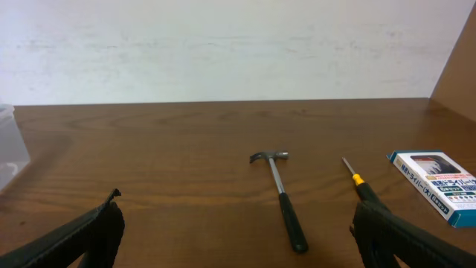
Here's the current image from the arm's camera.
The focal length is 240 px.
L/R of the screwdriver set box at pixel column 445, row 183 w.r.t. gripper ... Right
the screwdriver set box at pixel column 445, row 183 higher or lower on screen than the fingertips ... Higher
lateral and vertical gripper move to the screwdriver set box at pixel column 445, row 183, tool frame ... Right 282 mm and down 125 mm
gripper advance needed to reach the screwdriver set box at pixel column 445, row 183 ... 196 mm
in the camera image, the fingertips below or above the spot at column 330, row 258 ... Above
